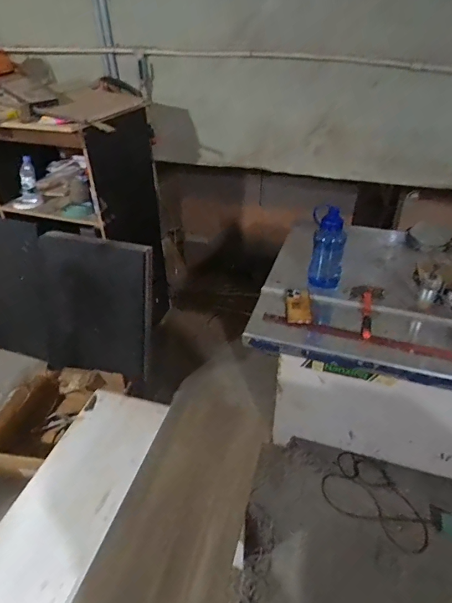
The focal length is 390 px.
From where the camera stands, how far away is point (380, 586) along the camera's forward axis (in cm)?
132.5

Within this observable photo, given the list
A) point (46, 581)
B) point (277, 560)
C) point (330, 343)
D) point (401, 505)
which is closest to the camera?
point (46, 581)

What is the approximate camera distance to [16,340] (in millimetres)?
2324

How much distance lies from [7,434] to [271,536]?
4.267 ft

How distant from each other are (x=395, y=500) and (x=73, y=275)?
1.826 m

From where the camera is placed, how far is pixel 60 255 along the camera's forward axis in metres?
2.046

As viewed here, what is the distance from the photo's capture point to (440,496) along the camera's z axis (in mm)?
1476

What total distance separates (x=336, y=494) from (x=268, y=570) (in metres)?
0.416

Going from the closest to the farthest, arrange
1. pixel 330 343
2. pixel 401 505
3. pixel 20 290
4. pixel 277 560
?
1. pixel 330 343
2. pixel 277 560
3. pixel 401 505
4. pixel 20 290

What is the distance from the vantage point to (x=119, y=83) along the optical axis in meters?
1.913

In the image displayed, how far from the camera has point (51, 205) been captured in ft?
6.353

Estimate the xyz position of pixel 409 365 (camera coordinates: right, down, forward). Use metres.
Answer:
(0.479, 0.167, 1.016)

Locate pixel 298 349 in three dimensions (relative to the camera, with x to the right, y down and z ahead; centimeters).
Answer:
(20.6, 13.8, 110.8)

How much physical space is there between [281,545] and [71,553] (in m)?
0.876

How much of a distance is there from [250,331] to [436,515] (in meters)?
0.988

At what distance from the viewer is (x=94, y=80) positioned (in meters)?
2.006

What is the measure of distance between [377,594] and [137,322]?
1.514 meters

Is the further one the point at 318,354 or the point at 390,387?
the point at 390,387

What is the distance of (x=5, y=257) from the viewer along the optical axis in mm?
2147

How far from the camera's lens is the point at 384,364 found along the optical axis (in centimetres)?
101.5

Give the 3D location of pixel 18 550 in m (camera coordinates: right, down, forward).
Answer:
(-0.398, 0.476, 0.744)

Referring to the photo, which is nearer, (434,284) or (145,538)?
(145,538)

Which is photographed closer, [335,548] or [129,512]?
[129,512]
